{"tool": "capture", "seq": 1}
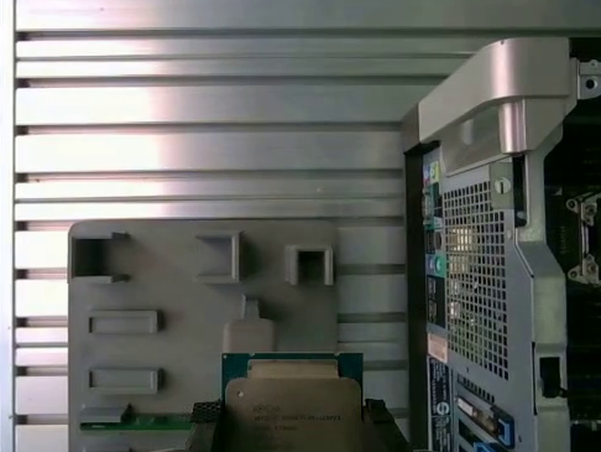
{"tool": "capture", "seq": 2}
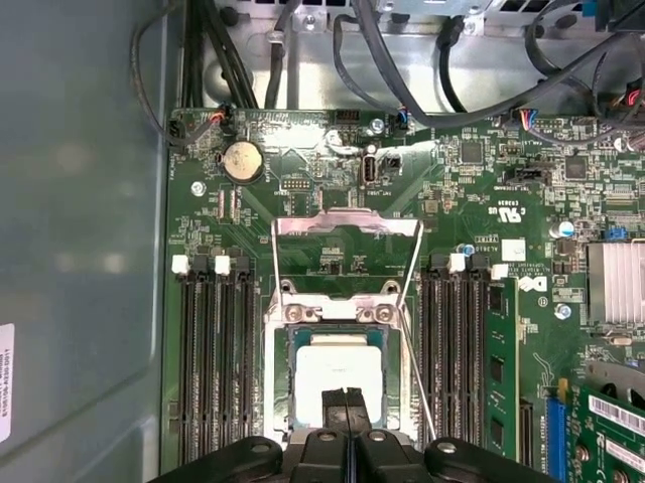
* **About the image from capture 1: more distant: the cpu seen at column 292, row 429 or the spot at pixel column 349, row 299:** spot at pixel column 349, row 299
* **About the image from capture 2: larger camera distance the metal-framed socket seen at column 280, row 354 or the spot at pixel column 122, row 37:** metal-framed socket seen at column 280, row 354
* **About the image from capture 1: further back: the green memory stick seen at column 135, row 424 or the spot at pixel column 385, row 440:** green memory stick seen at column 135, row 424
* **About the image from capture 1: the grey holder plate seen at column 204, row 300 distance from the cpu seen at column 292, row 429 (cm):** 25.4
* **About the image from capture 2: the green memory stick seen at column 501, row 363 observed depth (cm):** 18.9
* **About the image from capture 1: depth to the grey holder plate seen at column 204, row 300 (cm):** 39.3
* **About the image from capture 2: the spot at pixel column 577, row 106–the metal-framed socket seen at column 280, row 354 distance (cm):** 22.2
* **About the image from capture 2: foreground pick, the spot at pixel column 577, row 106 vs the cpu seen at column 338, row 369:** cpu seen at column 338, row 369
